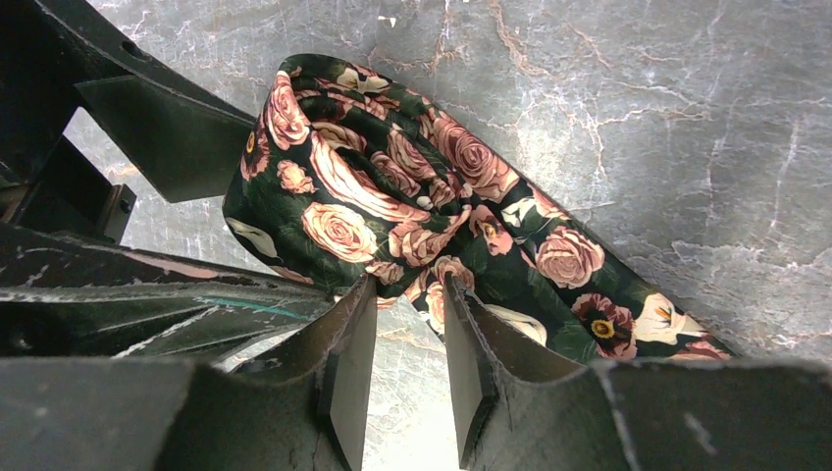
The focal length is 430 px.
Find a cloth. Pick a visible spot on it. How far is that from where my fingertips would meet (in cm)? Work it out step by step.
Where the fingertips would meet: at (409, 284), depth ≈ 15.0 cm
Cloth: at (371, 191), depth ≈ 11.9 cm
Ahead = object depth − fingertip depth = 11.9 − 15.0 = -3.1 cm
Right of the fingertips ≈ -1.0 cm
Down from the fingertips ≈ -2.9 cm
Total distance = √(ahead² + right² + down²) = √((-3.1)² + (-1.0)² + (-2.9)²) = 4.4 cm
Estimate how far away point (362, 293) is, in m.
0.123
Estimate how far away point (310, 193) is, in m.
0.124
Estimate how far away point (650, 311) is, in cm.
12.3
